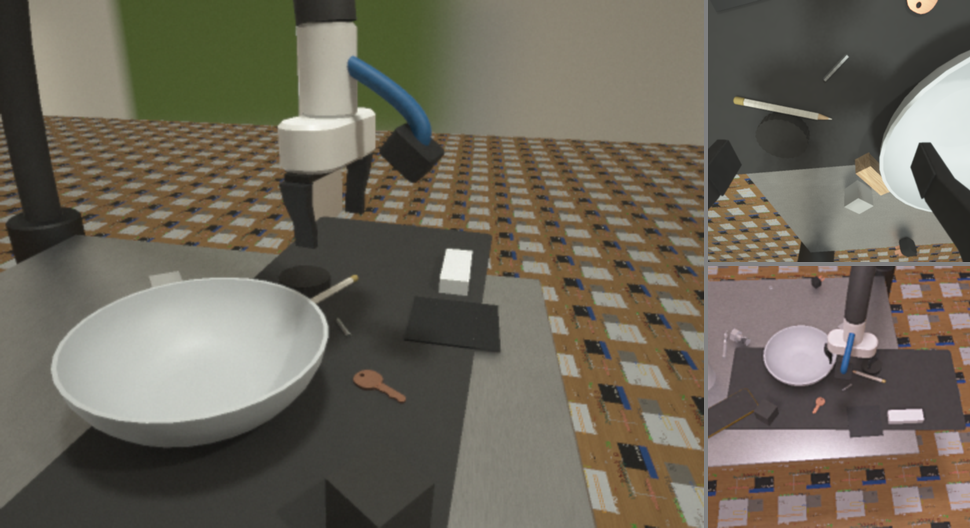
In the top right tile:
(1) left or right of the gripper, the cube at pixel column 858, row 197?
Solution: Going by the photo, right.
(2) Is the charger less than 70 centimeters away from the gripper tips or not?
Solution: Yes.
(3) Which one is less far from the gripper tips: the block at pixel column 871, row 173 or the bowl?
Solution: I'd say the block.
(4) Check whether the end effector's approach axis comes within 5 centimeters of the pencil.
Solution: No.
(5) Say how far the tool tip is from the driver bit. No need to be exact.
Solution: About 9 centimeters straight-line.
